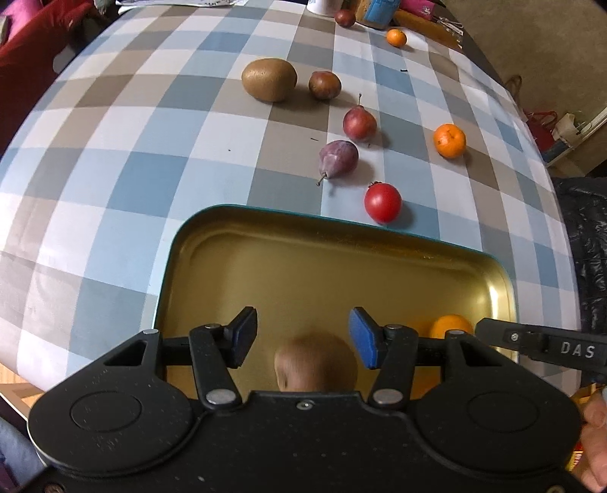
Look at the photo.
the surface at (218,13) depth estimate:
0.35 m
measured depth of the surface at (298,51):
0.34 m
the surface at (491,115) to the surface at (118,57) depth separation:
0.13 m
the surface at (262,67) z-depth:
0.25 m
the surface at (353,171) depth from viewpoint:
0.27 m
depth of the surface at (352,182):
0.27 m
